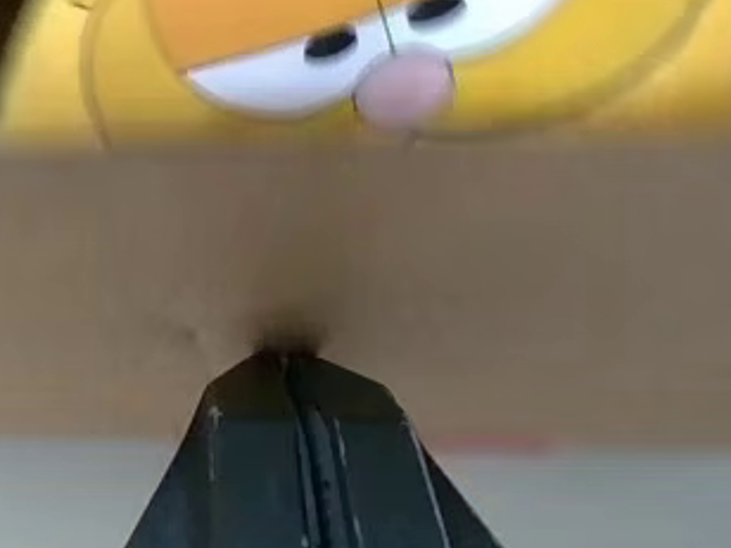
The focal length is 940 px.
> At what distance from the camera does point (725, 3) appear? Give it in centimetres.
10.5 centimetres
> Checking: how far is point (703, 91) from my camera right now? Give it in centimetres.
10.3 centimetres
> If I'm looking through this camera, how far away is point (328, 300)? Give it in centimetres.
9.0 centimetres
